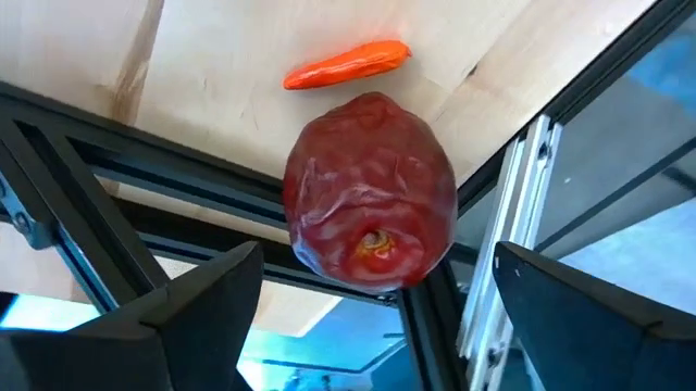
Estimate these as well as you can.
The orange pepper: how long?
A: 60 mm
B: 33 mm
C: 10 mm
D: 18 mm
A
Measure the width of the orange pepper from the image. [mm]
13 mm
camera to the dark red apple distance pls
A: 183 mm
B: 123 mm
B
